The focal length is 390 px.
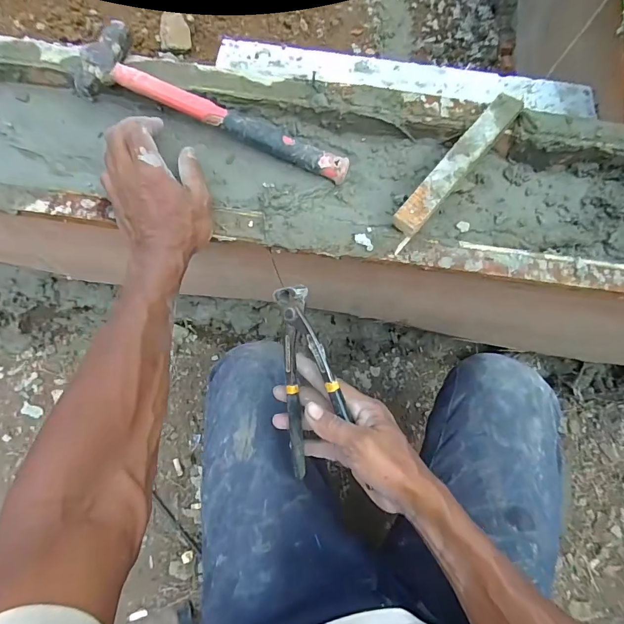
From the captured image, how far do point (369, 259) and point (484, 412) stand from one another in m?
0.22

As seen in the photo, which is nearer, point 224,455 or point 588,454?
point 224,455

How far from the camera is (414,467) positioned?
0.36 meters

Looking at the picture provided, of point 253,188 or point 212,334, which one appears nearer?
point 253,188

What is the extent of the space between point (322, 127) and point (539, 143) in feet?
0.85

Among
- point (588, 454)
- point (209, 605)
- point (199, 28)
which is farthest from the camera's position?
point (199, 28)

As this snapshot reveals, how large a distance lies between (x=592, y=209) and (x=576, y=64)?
455 millimetres

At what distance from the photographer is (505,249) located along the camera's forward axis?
1.449ft

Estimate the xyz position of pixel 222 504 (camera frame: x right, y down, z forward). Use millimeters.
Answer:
(-104, 223, 456)

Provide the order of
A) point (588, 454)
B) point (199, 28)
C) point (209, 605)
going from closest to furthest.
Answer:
point (209, 605)
point (588, 454)
point (199, 28)

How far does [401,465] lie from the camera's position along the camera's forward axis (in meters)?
0.36

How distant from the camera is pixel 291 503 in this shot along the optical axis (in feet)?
1.50

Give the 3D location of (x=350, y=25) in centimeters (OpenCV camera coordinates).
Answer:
(9.5, -71.1, 97.4)

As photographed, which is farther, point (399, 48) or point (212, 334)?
point (399, 48)

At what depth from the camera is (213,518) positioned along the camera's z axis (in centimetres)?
45.6

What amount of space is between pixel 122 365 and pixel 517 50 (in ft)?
3.70

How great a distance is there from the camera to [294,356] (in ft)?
1.41

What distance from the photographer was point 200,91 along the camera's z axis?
0.46 m

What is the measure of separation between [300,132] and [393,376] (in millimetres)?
491

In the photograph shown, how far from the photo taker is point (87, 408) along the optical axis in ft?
0.88

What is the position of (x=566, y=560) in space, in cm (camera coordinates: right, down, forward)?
(44.7, 43.7, 69.0)

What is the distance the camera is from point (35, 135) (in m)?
0.47

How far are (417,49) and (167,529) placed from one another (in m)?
1.22
